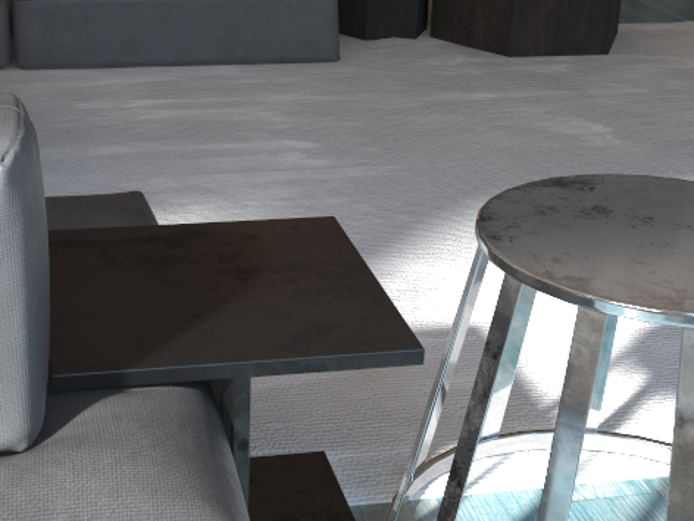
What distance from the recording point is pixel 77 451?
1227mm

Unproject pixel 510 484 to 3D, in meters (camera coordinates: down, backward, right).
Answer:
(0.33, -1.94, 0.24)

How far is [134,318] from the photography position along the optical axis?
58.9 inches

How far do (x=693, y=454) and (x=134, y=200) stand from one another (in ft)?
2.99

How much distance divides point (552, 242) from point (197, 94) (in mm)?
2391

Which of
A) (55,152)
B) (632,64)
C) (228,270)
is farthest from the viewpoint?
(632,64)

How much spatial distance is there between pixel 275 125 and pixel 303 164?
12.7 inches

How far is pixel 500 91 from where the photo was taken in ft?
13.0

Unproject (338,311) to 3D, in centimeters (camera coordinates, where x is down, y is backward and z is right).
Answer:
(6, -154, -1)

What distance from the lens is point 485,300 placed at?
8.31ft

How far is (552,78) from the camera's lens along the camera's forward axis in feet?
13.5

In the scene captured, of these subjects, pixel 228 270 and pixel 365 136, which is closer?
pixel 228 270

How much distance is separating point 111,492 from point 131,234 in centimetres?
61

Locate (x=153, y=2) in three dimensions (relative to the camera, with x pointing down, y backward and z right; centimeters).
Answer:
(-80, -400, -60)

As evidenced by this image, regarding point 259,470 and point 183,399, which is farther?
point 259,470

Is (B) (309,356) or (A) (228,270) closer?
(B) (309,356)

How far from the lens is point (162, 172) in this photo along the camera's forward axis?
3.15 m

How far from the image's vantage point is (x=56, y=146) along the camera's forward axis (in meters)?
3.28

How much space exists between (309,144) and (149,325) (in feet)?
6.40

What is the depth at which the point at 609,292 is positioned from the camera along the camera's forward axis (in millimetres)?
1410

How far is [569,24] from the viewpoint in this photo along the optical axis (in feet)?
14.4

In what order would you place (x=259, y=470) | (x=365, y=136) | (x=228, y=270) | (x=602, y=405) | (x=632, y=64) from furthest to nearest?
1. (x=632, y=64)
2. (x=365, y=136)
3. (x=602, y=405)
4. (x=259, y=470)
5. (x=228, y=270)

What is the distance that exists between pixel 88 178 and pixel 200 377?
176cm
